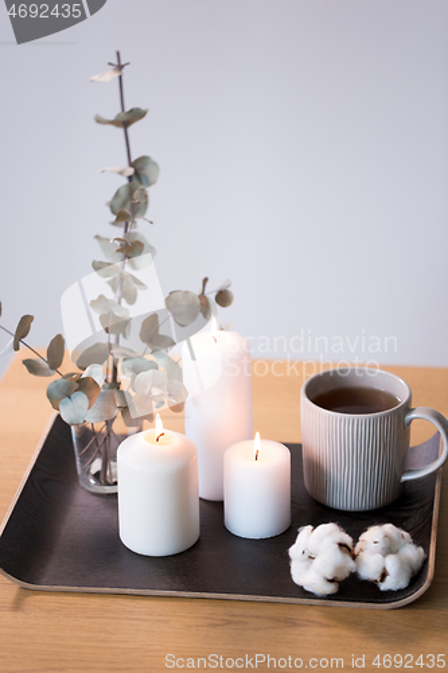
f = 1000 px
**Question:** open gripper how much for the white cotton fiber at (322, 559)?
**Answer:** 5.1 centimeters

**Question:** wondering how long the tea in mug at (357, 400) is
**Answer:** 7.8 centimeters

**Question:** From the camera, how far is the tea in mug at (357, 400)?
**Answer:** 89.9 centimeters

